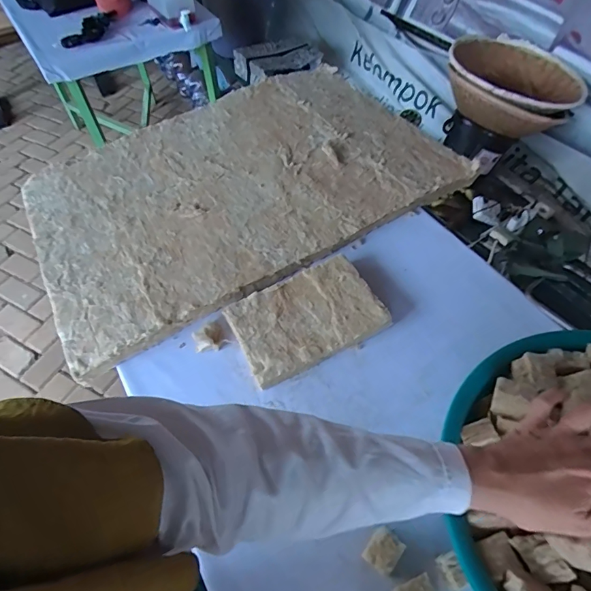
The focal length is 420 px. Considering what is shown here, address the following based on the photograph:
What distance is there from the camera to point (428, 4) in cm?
175.3

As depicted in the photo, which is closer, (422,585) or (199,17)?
(422,585)

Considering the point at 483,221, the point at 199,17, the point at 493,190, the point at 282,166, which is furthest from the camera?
the point at 493,190

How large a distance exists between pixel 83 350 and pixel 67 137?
2.068m

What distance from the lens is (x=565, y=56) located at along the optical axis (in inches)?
54.00

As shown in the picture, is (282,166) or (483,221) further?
(483,221)

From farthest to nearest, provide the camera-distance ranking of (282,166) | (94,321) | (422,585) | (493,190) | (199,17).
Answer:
(493,190) → (199,17) → (282,166) → (94,321) → (422,585)

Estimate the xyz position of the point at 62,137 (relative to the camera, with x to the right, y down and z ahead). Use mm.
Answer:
(-1256, -852, 2248)

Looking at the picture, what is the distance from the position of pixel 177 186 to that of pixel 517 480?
734 mm

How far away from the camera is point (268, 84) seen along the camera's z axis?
1051 millimetres

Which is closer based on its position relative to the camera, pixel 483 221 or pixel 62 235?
pixel 62 235

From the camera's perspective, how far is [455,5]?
1.651m

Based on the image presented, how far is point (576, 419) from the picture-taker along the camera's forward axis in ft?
1.132

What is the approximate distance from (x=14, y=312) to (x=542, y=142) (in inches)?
79.37

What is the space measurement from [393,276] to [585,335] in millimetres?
287

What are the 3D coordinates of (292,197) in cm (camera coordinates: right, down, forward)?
(-0.6, -18.5, 79.0)

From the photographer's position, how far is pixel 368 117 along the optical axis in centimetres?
96.4

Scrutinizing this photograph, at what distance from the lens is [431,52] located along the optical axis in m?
1.805

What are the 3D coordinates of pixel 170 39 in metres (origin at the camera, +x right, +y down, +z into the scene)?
(-0.445, -0.911, 1.487)

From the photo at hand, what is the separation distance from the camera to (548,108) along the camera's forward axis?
121.5cm

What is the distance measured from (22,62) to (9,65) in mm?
90

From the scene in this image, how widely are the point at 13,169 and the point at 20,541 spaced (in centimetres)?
224.4

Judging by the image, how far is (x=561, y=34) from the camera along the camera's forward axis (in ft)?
4.463
